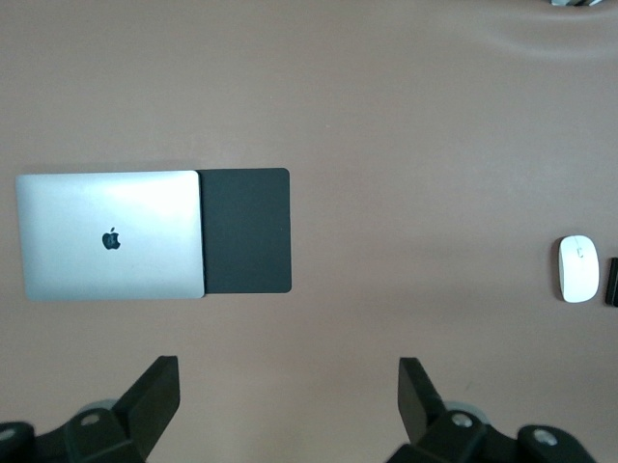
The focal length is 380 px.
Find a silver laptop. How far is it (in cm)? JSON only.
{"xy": [106, 235], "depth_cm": 61.2}
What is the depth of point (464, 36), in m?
0.597
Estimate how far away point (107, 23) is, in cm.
59.5
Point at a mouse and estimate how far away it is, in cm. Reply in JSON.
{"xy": [577, 259], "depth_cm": 59.9}
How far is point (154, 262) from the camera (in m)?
0.617
